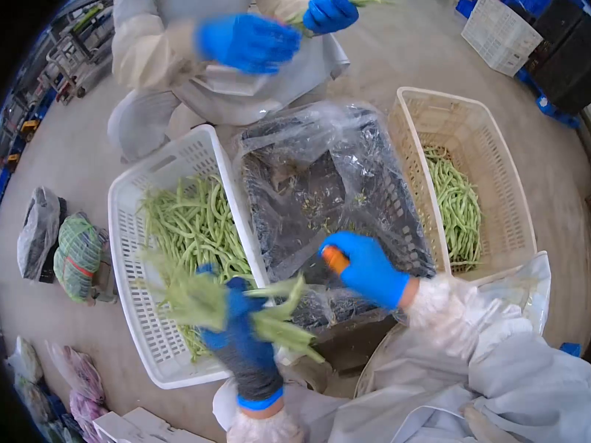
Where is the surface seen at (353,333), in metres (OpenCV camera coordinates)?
(0.184, 0.374, 0.675)

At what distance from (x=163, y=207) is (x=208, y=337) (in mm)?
650

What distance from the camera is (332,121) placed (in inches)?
20.97

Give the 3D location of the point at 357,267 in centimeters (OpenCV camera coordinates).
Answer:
(8.6, 6.4, 30.3)

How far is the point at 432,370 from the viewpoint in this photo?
332 millimetres

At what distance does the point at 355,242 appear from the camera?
313 millimetres

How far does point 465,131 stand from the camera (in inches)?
28.02

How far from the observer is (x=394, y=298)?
28.0cm

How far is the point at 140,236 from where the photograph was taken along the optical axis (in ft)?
2.13

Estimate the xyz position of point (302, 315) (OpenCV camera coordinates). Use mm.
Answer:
(11, 186, 429)

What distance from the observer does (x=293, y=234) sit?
23.38 inches

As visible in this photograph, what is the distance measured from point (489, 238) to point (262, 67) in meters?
0.92

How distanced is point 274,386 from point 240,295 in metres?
0.12

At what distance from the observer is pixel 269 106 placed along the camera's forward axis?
69.9 cm

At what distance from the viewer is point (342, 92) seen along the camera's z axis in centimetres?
103.2

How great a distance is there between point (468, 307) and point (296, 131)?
1.690ft

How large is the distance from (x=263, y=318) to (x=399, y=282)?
0.19m

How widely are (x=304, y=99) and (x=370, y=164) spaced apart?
33.6cm
